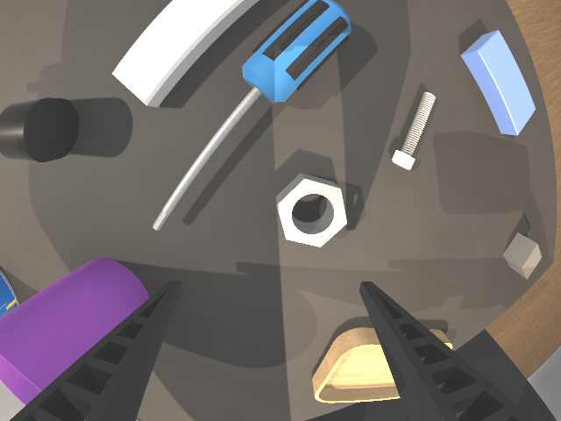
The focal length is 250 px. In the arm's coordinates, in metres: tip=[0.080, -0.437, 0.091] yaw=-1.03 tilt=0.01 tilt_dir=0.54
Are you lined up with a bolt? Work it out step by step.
Bolt: pixel (415, 132)
Going straight down, the gripper lands at: (271, 259)
Gap right in the picture: about 0.061 m
Gap up in the picture: about 0.063 m
Picture right, in the arm's axes = (cos(yaw), sin(yaw)) = (cos(-1.03), sin(-1.03)) = (0.515, -0.857)
Picture up, in the arm's axes = (-sin(yaw), cos(yaw)) = (0.857, 0.515)
Move = gap right * picture right + gap up * picture up = 0.061 * (0.515, -0.857) + 0.063 * (0.857, 0.515) = (0.085, -0.020) m
Target = tip + move = (0.080, -0.437) + (0.085, -0.020) = (0.165, -0.457) m
Distance to move = sqrt(0.085^2 + (-0.020)^2) = 0.087 m
Lined up (within 0.02 m)? 0.087 >= 0.02, so no
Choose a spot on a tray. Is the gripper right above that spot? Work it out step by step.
Tray: pixel (357, 369)
Going straight down, the gripper lands at: (271, 259)
Gap right in the picture: about 0.061 m
Gap up in the picture: about -0.091 m
Picture right, in the arm's axes = (cos(yaw), sin(yaw)) = (cos(-1.03), sin(-1.03)) = (0.515, -0.857)
Picture up, in the arm's axes = (-sin(yaw), cos(yaw)) = (0.857, 0.515)
Move = gap right * picture right + gap up * picture up = 0.061 * (0.515, -0.857) + (-0.091) * (0.857, 0.515) = (-0.047, -0.099) m
Target = tip + move = (0.080, -0.437) + (-0.047, -0.099) = (0.033, -0.536) m
Distance to move = sqrt((-0.047)^2 + (-0.099)^2) = 0.110 m
Lined up (within 0.02 m)? 0.110 >= 0.02, so no
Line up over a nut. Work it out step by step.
Nut: pixel (319, 226)
Going straight down, the gripper lands at: (271, 259)
Gap right in the picture: about 0.020 m
Gap up in the picture: about 0.020 m
Picture right, in the arm's axes = (cos(yaw), sin(yaw)) = (cos(-1.03), sin(-1.03)) = (0.515, -0.857)
Picture up, in the arm's axes = (-sin(yaw), cos(yaw)) = (0.857, 0.515)
Move = gap right * picture right + gap up * picture up = 0.020 * (0.515, -0.857) + 0.020 * (0.857, 0.515) = (0.027, -0.007) m
Target = tip + move = (0.080, -0.437) + (0.027, -0.007) = (0.107, -0.444) m
Distance to move = sqrt(0.027^2 + (-0.007)^2) = 0.028 m
Lined up already (within 0.02 m)? 0.028 >= 0.02, so no
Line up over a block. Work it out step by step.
Block: pixel (174, 45)
Going straight down, the gripper lands at: (271, 259)
Gap right in the picture: about -0.039 m
Gap up in the picture: about 0.095 m
Picture right, in the arm's axes = (cos(yaw), sin(yaw)) = (cos(-1.03), sin(-1.03)) = (0.515, -0.857)
Picture up, in the arm's axes = (-sin(yaw), cos(yaw)) = (0.857, 0.515)
Move = gap right * picture right + gap up * picture up = -0.039 * (0.515, -0.857) + 0.095 * (0.857, 0.515) = (0.061, 0.082) m
Target = tip + move = (0.080, -0.437) + (0.061, 0.082) = (0.141, -0.355) m
Distance to move = sqrt(0.061^2 + 0.082^2) = 0.102 m
Lined up already (within 0.02 m)? 0.102 >= 0.02, so no
